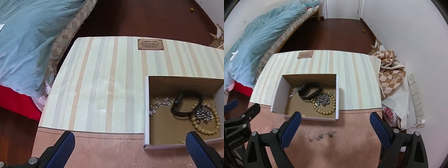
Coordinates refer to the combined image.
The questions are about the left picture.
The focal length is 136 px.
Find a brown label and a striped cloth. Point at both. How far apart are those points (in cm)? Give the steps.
Brown label: pixel (150, 44), depth ≈ 37.9 cm
Striped cloth: pixel (106, 79), depth ≈ 32.3 cm
Difference in the image plane ≈ 16.1 cm
Depth difference = 37.9 - 32.3 = 5.6 cm
Total distance = √(difference in the image plane² + depth difference²) = √(16.1² + 5.6²) = 17.0 cm
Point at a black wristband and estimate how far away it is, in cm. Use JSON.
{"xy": [186, 104], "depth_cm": 28.1}
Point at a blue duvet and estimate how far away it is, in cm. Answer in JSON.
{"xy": [29, 26], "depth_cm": 27.0}
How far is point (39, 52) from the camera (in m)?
0.30
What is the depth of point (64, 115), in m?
0.28
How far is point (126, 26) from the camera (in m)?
1.16
